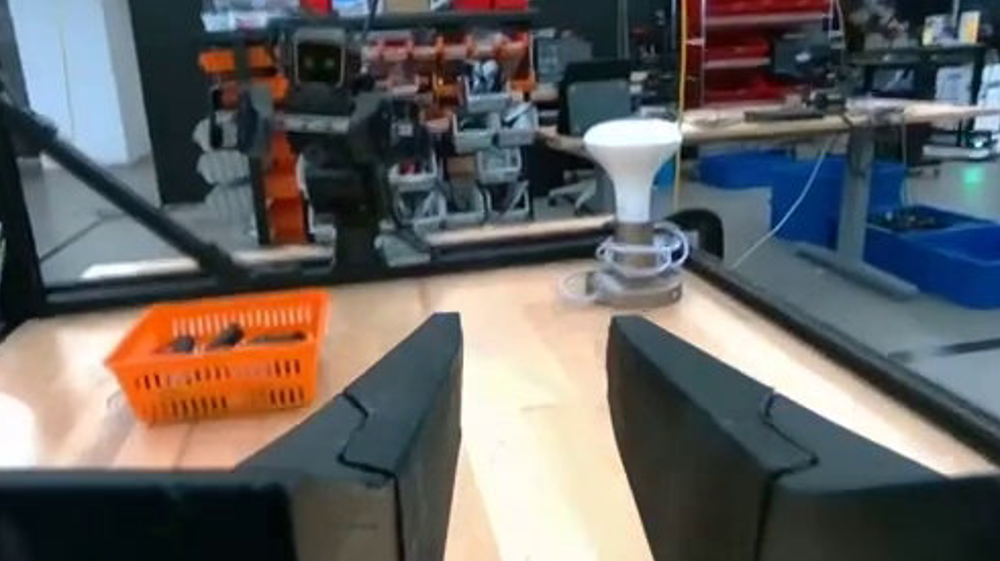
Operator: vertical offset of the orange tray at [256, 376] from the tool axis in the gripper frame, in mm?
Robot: Down: 218 millimetres
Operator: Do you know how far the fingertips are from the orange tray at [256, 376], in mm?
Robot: About 415 millimetres
